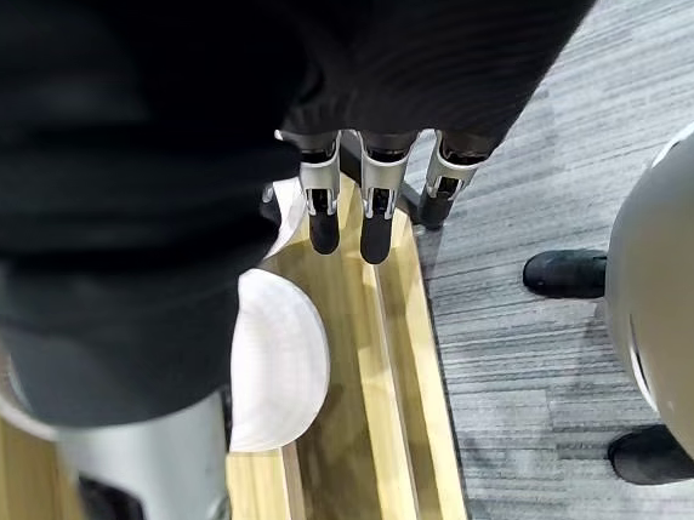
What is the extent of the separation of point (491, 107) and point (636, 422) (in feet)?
1.79

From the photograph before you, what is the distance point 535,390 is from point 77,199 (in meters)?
0.56

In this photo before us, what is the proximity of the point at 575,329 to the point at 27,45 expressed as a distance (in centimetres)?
55.8

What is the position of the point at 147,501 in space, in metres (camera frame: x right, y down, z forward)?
(-0.029, 0.036, 0.052)

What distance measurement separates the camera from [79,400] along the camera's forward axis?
4.6cm

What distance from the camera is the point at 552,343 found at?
48.2 centimetres

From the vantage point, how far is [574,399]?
468 mm

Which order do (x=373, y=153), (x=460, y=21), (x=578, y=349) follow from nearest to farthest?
(x=460, y=21) < (x=373, y=153) < (x=578, y=349)

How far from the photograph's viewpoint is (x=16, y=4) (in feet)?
0.09

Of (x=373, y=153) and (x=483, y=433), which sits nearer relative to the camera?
(x=373, y=153)

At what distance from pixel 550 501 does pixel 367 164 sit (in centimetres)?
56.6

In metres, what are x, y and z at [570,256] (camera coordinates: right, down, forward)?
(0.288, -0.004, 0.468)

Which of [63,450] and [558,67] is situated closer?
[63,450]

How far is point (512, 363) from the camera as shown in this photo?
1.645ft

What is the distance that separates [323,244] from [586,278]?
0.43 metres

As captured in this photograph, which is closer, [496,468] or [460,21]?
[460,21]

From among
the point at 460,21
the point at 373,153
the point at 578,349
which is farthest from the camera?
the point at 578,349

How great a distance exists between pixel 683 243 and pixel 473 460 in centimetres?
50.4

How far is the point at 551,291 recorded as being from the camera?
0.48 m

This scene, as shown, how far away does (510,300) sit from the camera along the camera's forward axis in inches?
19.94

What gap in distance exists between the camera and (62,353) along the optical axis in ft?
0.14

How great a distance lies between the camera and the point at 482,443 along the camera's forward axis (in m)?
0.51

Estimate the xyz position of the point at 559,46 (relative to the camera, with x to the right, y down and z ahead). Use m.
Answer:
(0.035, -0.036, 0.061)
